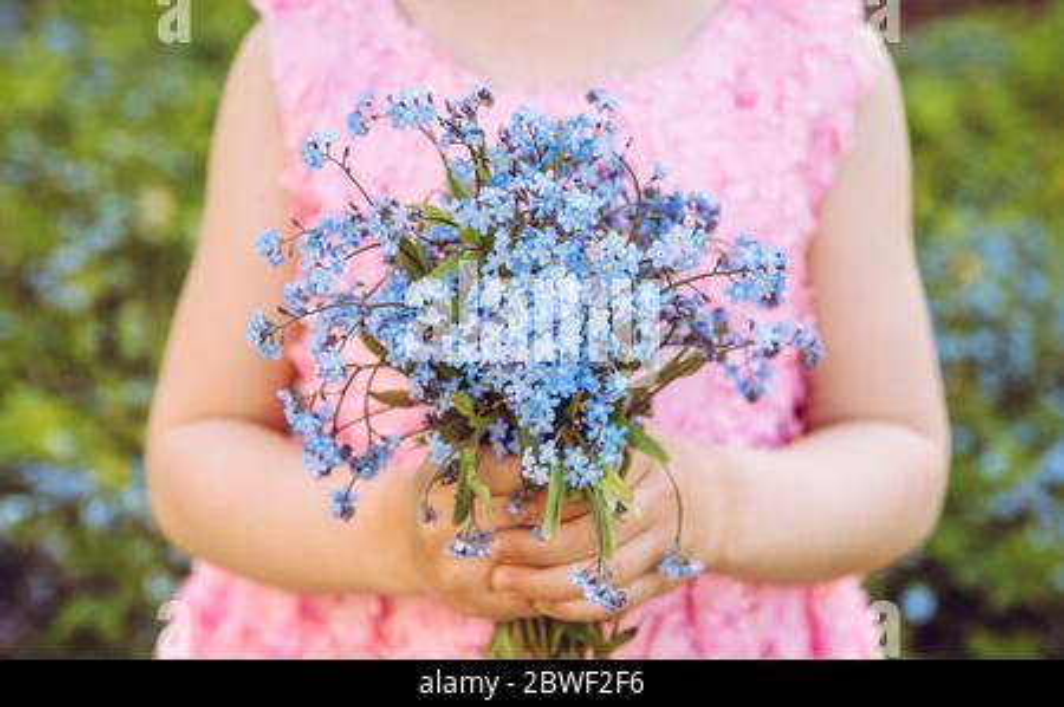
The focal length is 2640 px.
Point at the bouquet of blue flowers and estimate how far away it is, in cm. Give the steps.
Position in the image: (518, 322)
Opposite edges: (268, 232), (755, 398)
Span in pixels = √((755 − 268)² + (398 − 232)²) = 515 px
Physical span ≈ 16.5 cm
Depth = focal length × physical span / span in pixels = 2640 × 16.5 / 515 = 84.6 cm
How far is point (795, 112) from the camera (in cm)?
110.7
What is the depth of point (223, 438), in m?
1.077
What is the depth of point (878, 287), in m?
1.107
